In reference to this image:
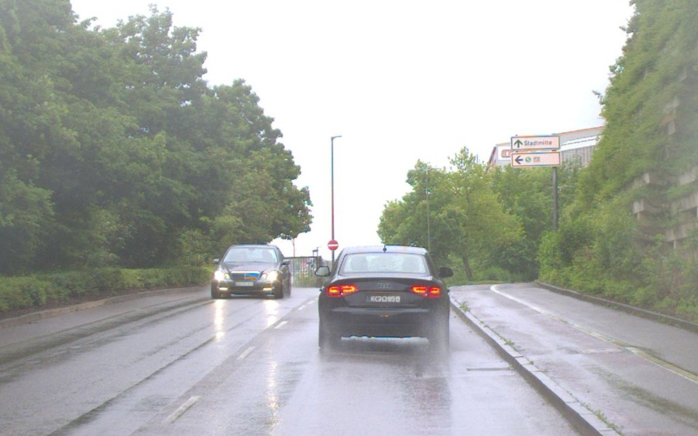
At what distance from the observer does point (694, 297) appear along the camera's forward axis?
33.0 m

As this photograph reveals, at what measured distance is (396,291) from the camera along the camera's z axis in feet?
86.8

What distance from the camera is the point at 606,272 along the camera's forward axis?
4563 centimetres

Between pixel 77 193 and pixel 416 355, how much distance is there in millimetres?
24250

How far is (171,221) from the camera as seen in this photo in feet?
195

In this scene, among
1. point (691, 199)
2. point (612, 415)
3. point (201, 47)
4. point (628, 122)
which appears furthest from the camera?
point (201, 47)

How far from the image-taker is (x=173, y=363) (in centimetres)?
2423

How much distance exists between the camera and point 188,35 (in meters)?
67.3

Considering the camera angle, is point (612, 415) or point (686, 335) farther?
point (686, 335)

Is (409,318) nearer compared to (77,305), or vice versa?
(409,318)

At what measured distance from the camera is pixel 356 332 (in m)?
26.5

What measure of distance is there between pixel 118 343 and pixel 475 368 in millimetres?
6794

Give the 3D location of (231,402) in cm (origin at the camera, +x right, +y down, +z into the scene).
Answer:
(-107, 166, 1873)

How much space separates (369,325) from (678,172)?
19834mm

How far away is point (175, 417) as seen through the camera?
17.2 meters

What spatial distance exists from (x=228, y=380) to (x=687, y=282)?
44.0 feet

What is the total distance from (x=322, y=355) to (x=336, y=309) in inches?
27.9

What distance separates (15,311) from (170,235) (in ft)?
97.8

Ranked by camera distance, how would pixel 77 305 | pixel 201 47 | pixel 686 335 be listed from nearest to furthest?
pixel 686 335 → pixel 77 305 → pixel 201 47

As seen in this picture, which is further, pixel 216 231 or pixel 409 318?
pixel 216 231

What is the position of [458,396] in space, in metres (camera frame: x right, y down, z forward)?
(1.41, 2.28, 26.47)

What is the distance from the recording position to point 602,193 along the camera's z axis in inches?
2292

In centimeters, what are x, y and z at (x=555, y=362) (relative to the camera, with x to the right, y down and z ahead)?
(231, 160, 2297)
